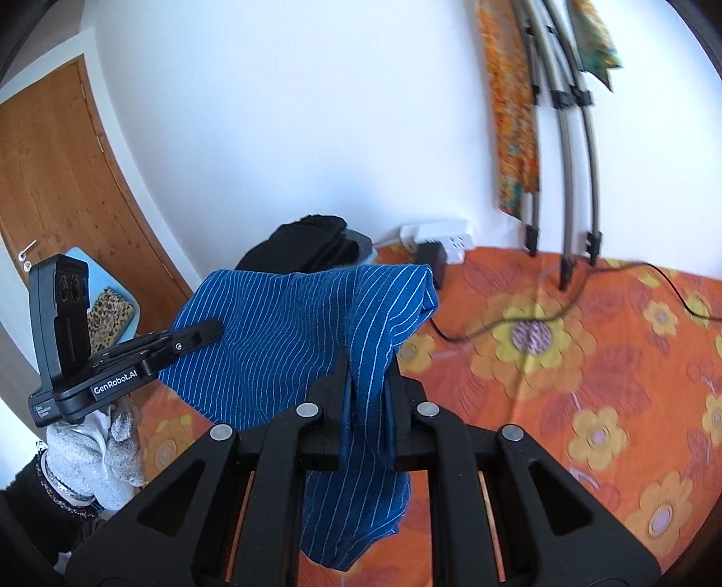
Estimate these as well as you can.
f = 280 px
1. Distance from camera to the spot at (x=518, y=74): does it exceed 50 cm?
No
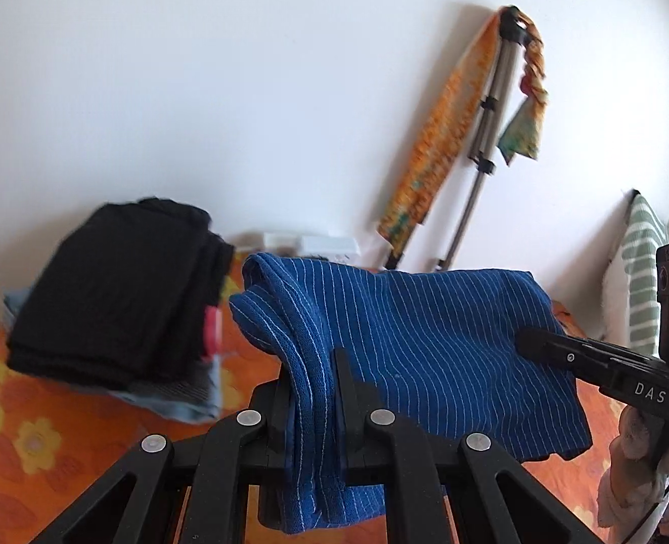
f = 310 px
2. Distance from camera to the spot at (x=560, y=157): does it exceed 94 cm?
No
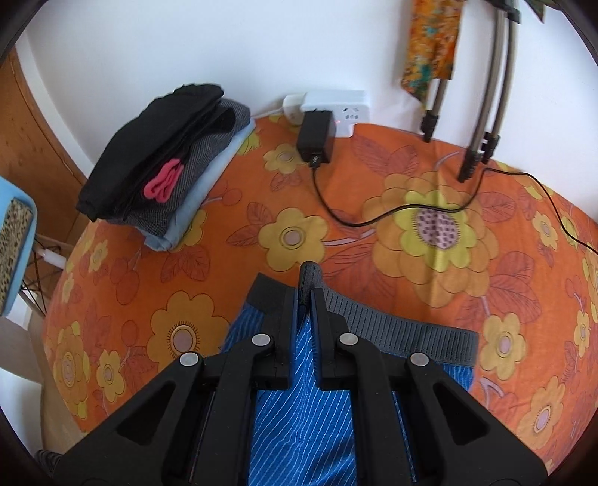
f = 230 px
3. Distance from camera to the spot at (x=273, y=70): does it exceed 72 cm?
No
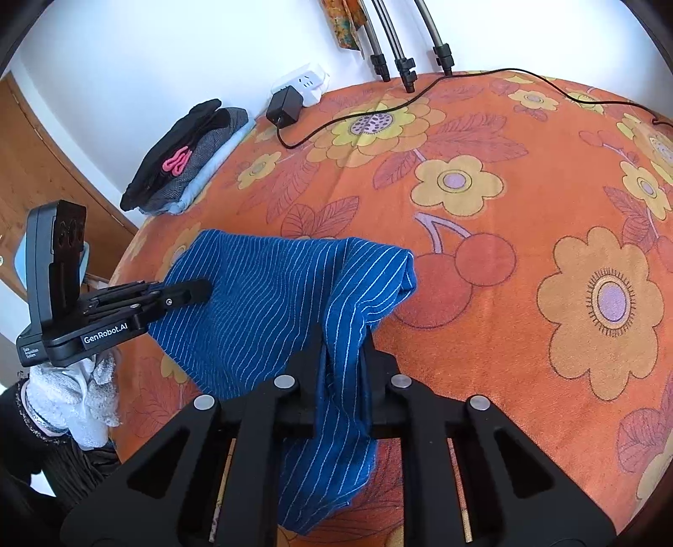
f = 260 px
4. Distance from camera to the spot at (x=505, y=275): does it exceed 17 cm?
No
